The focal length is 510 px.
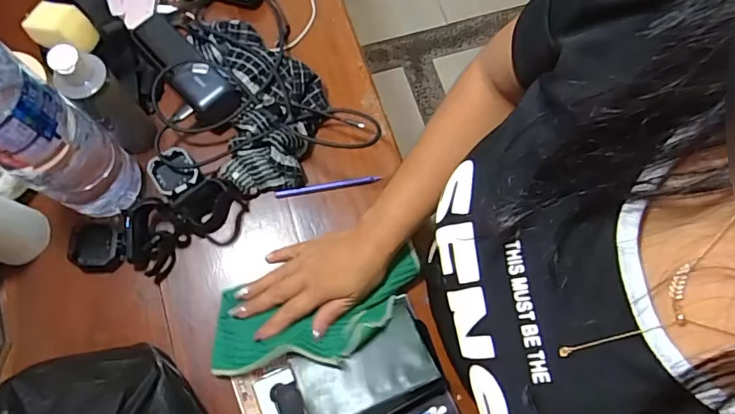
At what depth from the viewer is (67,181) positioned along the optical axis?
1.632 feet

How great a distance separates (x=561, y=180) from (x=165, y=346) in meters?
0.472

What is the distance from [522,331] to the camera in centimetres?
27.8

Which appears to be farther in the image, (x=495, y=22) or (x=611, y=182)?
(x=495, y=22)

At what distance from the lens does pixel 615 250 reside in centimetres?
23.8

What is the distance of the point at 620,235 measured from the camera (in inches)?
9.22

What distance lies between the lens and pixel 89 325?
22.11 inches

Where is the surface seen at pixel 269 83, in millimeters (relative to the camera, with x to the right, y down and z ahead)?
(-119, -150, 617)

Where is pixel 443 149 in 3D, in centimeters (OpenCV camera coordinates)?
(7.4, -5.5, 48.8)

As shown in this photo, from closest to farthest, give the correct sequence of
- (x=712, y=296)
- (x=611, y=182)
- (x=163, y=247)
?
(x=712, y=296)
(x=611, y=182)
(x=163, y=247)

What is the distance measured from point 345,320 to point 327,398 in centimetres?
8.2

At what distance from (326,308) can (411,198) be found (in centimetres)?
15.6

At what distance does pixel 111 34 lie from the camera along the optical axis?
1.896ft

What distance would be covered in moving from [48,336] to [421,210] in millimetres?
421

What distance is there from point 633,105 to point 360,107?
0.470 meters

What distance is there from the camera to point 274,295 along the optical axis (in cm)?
56.0

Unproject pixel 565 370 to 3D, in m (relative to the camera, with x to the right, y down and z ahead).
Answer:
(0.101, 0.083, 0.259)

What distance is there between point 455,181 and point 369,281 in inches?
9.53

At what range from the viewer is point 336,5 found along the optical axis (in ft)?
2.237

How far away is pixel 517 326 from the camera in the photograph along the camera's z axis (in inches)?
11.01

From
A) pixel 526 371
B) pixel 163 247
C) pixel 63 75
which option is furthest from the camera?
pixel 163 247

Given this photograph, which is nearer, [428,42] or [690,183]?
[690,183]

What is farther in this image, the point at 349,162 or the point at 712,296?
the point at 349,162
